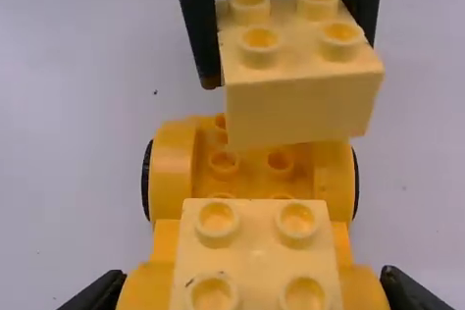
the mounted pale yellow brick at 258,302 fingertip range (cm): 2.7
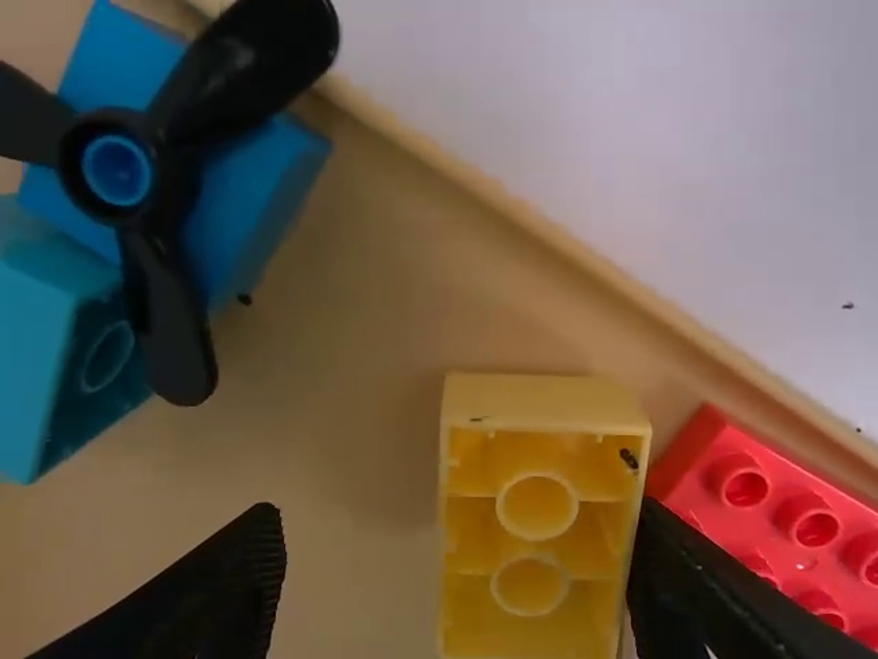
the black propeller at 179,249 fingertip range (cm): 6.4
